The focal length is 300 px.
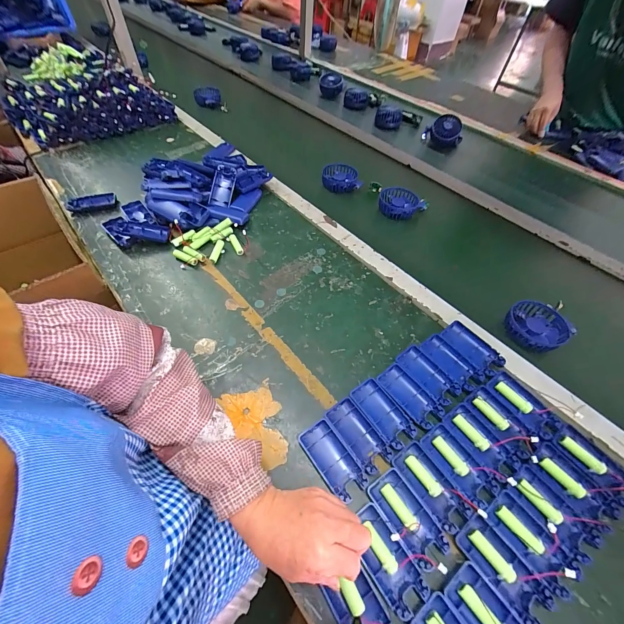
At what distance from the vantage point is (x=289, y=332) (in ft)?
1.594

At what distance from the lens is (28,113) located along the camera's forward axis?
0.798 meters

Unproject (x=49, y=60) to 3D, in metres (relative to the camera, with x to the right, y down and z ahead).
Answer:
(-0.946, -0.908, 1.066)

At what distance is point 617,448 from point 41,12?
2.165 meters

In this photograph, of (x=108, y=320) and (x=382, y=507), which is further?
(x=382, y=507)

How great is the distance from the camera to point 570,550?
0.323 m

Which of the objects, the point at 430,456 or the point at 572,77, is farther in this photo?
the point at 572,77

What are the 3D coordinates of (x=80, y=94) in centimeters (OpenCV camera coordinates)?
(-62.2, -58.3, 79.2)

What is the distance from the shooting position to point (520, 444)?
38.0 centimetres

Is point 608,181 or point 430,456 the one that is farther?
point 608,181

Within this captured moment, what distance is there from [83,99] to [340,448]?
105.2cm

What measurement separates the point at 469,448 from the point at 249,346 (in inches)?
13.26

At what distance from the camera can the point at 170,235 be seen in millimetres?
604

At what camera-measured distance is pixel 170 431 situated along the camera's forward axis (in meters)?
0.299

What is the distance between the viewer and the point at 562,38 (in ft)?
2.985

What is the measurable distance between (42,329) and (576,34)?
1.458m

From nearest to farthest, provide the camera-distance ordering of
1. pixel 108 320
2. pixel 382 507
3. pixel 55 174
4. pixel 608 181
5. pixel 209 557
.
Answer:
pixel 108 320 < pixel 209 557 < pixel 382 507 < pixel 55 174 < pixel 608 181

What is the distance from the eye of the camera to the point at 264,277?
21.78 inches

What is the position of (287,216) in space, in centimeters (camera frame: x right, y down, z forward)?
(-5.3, -21.1, 65.2)

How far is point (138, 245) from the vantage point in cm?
58.6

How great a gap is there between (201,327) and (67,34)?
1622 mm

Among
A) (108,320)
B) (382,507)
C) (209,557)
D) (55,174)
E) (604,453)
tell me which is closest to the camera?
(108,320)

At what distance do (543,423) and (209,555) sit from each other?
1.446 feet
